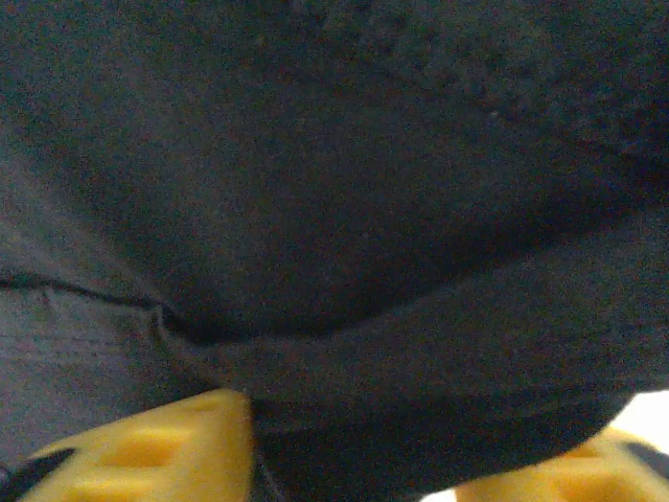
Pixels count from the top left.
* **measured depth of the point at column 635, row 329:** 6 centimetres
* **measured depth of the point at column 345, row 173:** 6 centimetres
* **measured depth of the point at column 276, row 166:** 6 centimetres
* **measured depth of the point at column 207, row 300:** 8 centimetres
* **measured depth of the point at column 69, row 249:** 8 centimetres
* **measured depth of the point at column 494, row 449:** 6 centimetres
